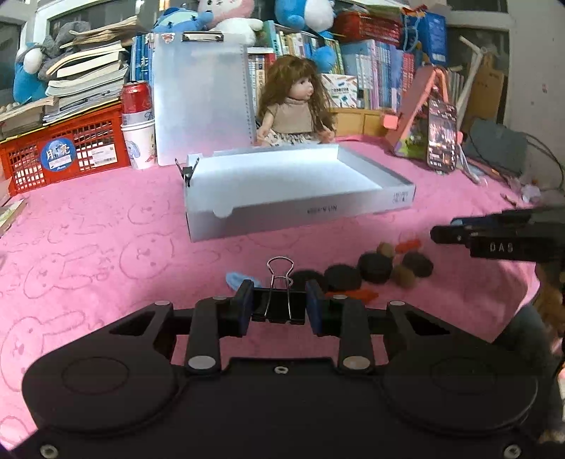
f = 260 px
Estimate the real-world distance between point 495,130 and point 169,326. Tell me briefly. It comes to 37.4 inches.
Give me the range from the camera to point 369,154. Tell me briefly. The depth is 23.2 inches.
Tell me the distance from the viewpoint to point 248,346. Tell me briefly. It's about 6.5 inches away.
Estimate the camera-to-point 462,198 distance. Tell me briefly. Around 15.5 inches.
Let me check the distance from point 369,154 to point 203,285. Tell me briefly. About 20.3 inches, straight-line.
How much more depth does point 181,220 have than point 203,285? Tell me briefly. It's 3.6 inches deeper.
